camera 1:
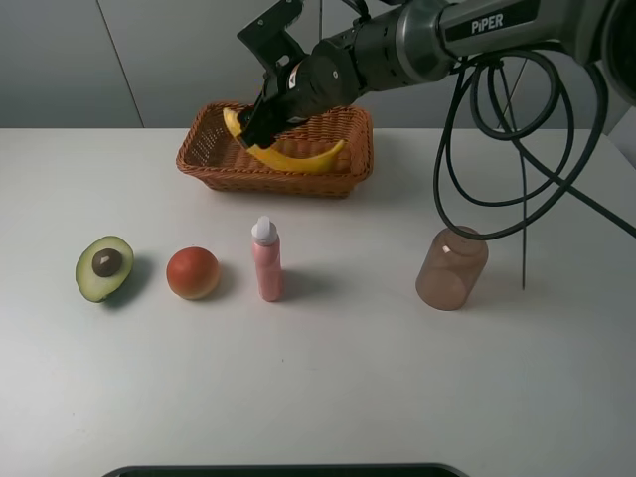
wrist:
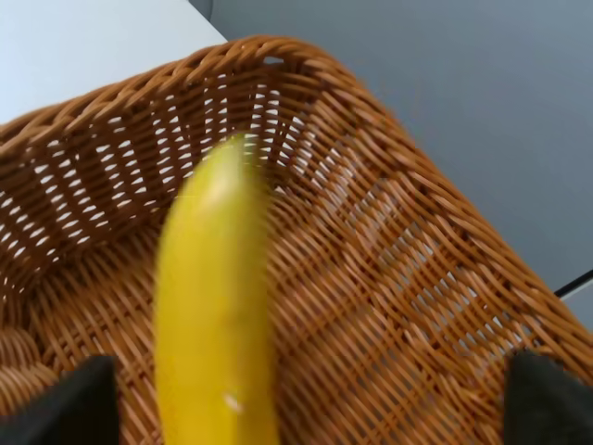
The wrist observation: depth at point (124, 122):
211 mm.
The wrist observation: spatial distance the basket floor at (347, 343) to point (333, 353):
9 mm.
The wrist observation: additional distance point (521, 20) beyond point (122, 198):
112 mm.
